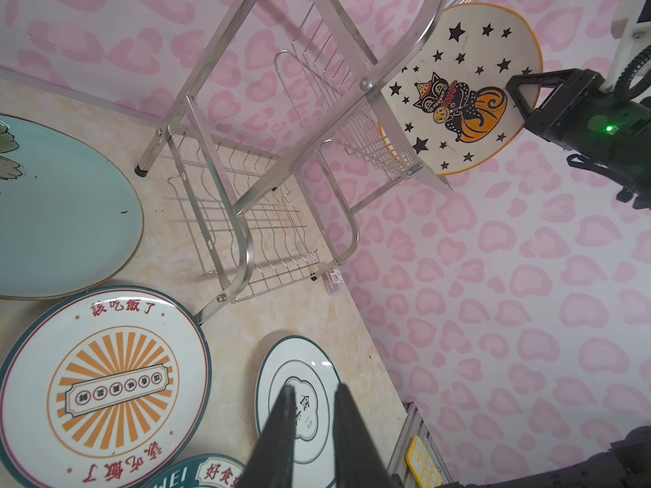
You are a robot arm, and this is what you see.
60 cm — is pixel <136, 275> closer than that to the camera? yes
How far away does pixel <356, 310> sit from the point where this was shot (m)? 0.720 m
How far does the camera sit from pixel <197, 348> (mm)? 333 mm
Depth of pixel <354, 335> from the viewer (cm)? 65.6 cm
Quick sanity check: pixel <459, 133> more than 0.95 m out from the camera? no
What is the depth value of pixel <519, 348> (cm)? 62.3 cm
